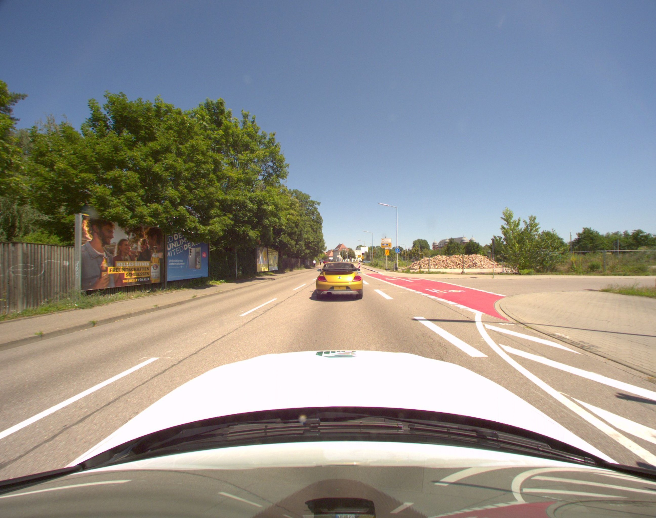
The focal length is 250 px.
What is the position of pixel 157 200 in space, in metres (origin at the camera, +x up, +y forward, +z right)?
(2.41, 10.61, -7.59)

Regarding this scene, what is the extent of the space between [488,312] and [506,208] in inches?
864

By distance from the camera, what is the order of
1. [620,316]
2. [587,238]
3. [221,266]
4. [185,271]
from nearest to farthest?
[620,316]
[185,271]
[221,266]
[587,238]

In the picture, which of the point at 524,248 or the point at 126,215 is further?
the point at 524,248

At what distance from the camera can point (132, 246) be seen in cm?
1029

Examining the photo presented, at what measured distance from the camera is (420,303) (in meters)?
8.64

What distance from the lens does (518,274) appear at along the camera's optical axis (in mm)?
22812

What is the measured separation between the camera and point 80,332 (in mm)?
5804

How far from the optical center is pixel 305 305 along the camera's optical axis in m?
8.61

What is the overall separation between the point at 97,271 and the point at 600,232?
10682 centimetres

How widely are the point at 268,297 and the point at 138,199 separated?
6.44 metres

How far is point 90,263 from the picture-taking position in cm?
866

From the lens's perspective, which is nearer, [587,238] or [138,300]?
[138,300]

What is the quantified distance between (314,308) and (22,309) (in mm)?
8264

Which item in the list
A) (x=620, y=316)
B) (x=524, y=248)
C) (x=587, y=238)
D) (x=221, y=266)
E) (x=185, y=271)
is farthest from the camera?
(x=587, y=238)

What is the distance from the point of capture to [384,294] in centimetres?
1095

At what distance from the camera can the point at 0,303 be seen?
6.37m

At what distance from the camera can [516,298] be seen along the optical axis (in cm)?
968

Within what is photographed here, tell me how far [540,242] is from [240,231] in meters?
25.6

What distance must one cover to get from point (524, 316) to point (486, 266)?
37.0m

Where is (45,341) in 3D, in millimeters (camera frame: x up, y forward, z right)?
(-1741, 5133, -6002)

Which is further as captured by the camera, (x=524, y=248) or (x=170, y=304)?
(x=524, y=248)

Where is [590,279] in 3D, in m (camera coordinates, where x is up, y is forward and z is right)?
(-1.53, 17.65, 18.55)
